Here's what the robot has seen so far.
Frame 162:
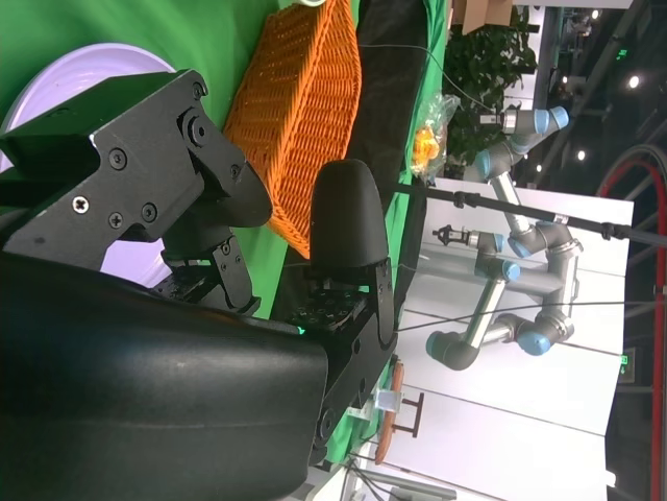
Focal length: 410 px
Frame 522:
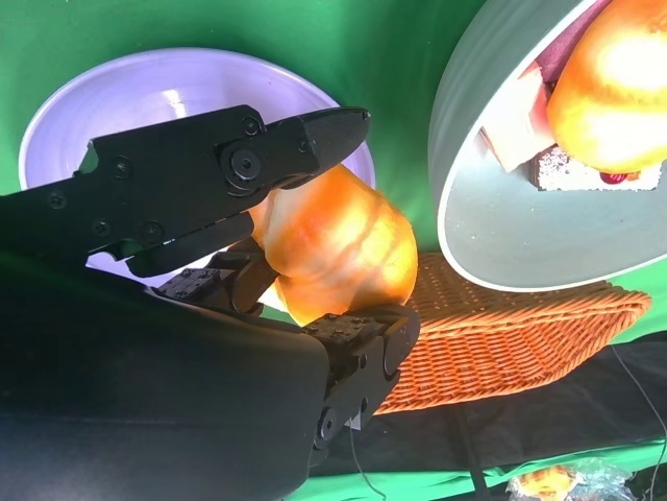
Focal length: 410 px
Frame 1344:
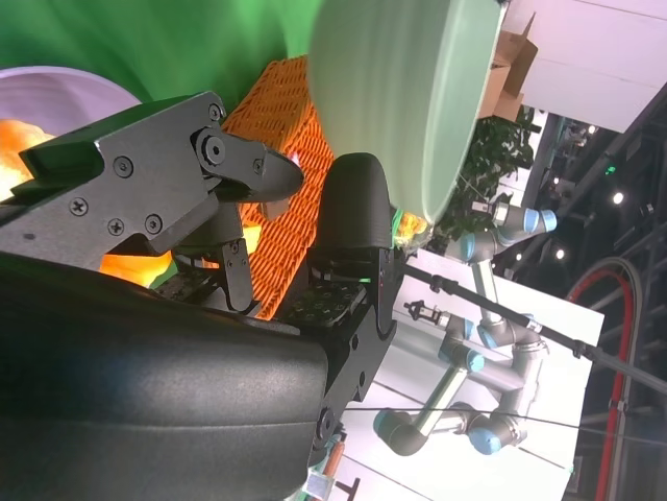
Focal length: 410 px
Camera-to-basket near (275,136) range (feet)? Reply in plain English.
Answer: The basket near (275,136) sits 1.1 feet from the camera.
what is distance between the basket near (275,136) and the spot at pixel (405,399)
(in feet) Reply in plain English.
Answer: Going straight from the basket near (275,136) to the spot at pixel (405,399) covers 6.5 feet.
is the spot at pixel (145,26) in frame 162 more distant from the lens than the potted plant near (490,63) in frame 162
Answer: Nope.
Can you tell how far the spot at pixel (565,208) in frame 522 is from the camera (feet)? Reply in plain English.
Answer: Relative to the camera, the spot at pixel (565,208) in frame 522 sits at a depth of 0.9 feet.
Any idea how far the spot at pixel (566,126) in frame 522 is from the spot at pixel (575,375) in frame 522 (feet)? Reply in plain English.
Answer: Taking depth into account, the spot at pixel (566,126) in frame 522 and the spot at pixel (575,375) in frame 522 are 3.0 feet apart.
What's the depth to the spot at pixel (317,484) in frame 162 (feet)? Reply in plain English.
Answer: The z-distance from the camera to the spot at pixel (317,484) in frame 162 is 3.0 feet.
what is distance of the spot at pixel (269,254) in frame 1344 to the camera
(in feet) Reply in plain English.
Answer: Relative to the camera, the spot at pixel (269,254) in frame 1344 sits at a depth of 1.6 feet.
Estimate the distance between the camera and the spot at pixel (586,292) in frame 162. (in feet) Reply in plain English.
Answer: The distance from the camera to the spot at pixel (586,292) in frame 162 is 6.0 feet.
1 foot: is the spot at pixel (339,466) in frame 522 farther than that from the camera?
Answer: Yep.
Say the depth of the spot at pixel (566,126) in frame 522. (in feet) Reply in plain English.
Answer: The spot at pixel (566,126) in frame 522 appears at a camera distance of 0.6 feet.
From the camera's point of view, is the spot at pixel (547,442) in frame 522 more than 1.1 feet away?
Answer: Yep.
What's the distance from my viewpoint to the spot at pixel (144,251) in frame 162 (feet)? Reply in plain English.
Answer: The spot at pixel (144,251) in frame 162 lies at roughly 1.1 feet from the camera.
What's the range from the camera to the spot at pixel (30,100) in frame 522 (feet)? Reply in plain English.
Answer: Judging by eye, the spot at pixel (30,100) in frame 522 is 0.6 feet from the camera.
